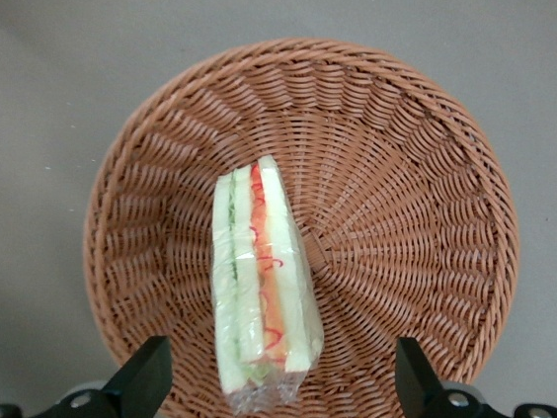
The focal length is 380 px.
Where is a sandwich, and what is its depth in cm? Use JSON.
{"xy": [258, 275], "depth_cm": 21.5}
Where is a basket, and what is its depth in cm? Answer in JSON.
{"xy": [411, 225], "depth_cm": 29.5}
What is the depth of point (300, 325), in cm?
20.1
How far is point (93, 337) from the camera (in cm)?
31.6
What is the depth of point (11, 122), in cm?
29.2
